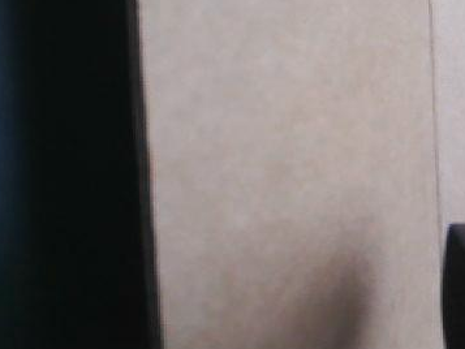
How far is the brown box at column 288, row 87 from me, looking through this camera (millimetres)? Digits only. 106
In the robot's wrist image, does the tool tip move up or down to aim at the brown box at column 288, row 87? up
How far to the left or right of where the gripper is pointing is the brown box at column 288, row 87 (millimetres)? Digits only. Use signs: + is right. -7
